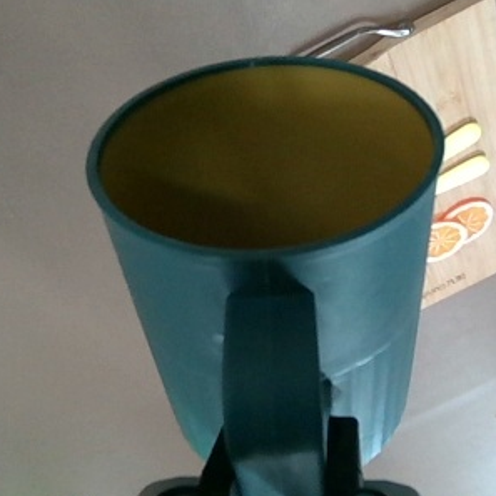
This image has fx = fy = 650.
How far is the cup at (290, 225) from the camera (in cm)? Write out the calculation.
Actual span ≈ 11.6 cm
Edge pixels: (230, 62), (375, 454)
Apparent span = √((375 - 230)² + (454 - 62)²) = 418 px
Distance from the camera = focal length × actual span / apparent span = 650 × 11.6 / 418 = 18.0 cm
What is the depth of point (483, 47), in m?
0.482
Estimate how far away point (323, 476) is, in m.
0.122
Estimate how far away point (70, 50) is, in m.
0.403
